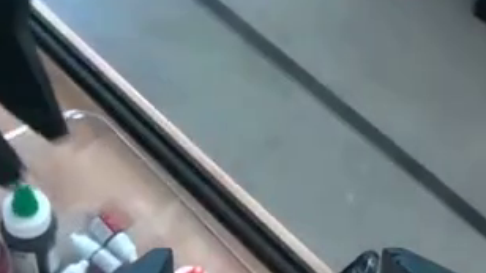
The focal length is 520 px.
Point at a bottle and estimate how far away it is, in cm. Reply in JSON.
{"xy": [27, 213], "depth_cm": 30.1}
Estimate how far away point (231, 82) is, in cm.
171.6
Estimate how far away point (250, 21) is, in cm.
191.6
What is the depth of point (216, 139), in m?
1.56
